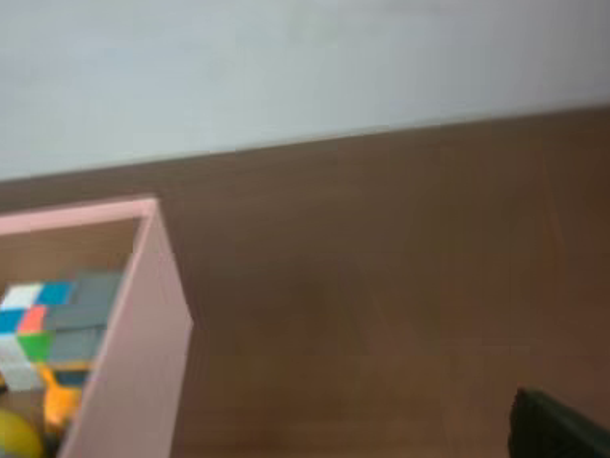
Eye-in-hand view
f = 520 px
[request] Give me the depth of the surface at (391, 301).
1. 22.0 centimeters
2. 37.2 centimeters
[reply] 2
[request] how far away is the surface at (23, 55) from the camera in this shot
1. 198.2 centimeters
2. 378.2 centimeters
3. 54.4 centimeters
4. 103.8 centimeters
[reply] 3
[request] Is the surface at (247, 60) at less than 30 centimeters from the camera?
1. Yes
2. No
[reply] 2
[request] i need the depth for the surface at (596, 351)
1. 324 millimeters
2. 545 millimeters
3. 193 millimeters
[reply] 1
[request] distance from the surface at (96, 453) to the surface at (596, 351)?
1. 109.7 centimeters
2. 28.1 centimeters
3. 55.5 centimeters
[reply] 2
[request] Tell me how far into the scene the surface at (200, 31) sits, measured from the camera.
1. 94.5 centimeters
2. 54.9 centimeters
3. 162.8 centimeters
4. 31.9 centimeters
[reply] 2
